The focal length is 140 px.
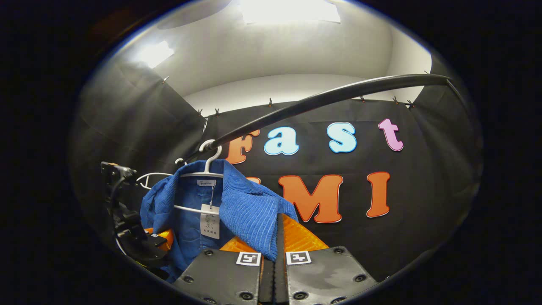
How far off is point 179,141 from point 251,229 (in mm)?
1234

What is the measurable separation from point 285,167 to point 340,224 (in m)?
0.528

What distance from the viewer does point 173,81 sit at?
1657 millimetres

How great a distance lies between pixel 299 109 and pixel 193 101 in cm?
279.0

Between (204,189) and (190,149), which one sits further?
(190,149)

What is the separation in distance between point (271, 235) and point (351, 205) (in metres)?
0.741

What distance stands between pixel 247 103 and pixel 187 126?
88.3cm

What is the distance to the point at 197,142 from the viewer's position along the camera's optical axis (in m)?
1.214

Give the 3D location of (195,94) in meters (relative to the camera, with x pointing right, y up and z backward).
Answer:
(-1.615, 1.441, -2.227)

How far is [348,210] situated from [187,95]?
325.8cm

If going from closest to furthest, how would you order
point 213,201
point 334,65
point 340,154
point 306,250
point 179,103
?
point 306,250 < point 213,201 < point 340,154 < point 179,103 < point 334,65

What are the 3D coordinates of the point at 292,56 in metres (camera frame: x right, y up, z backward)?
(0.286, 1.651, -1.459)

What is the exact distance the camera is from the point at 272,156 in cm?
91.2

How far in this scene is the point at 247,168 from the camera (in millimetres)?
926

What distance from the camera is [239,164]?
961mm

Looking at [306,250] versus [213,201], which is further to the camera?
[213,201]

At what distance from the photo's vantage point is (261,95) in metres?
1.750

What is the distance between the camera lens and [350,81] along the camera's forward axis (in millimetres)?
1535

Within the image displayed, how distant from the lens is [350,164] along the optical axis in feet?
2.397

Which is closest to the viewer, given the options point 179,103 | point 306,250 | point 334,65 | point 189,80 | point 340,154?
point 306,250

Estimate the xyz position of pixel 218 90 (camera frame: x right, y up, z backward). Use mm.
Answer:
(-975, 1312, -2032)

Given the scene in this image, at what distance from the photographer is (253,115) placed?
117.2 cm

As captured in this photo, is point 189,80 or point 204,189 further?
point 189,80
